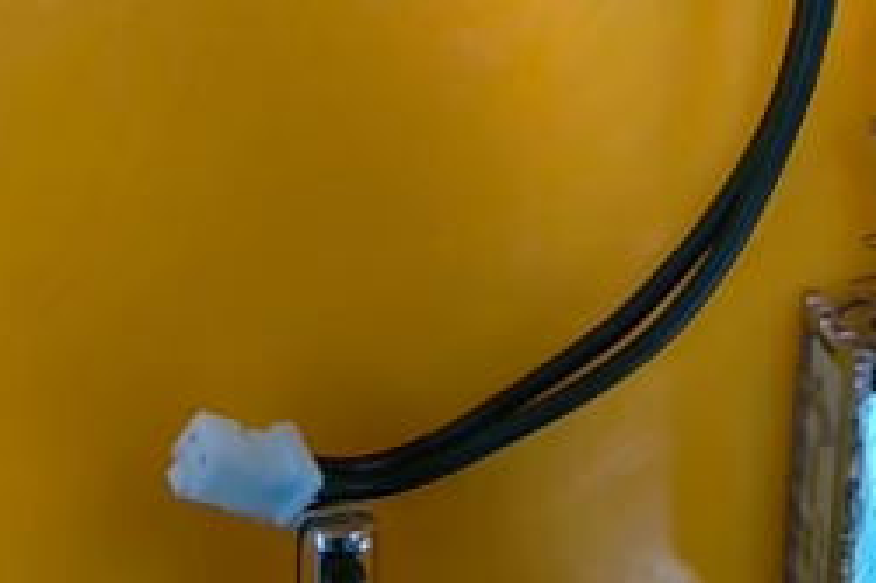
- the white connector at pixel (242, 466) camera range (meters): 0.096
